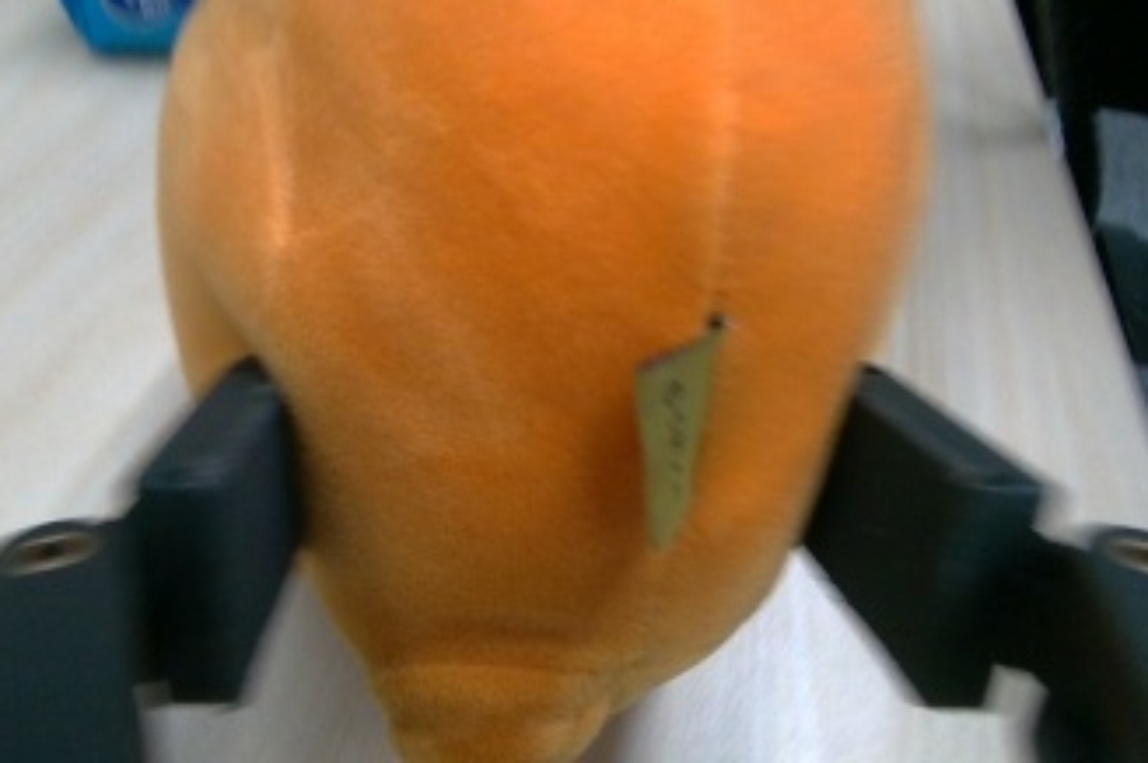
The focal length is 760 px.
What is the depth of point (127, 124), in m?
0.251
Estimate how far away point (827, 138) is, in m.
0.067
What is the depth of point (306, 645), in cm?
14.2
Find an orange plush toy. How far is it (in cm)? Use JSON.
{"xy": [526, 306], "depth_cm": 6.7}
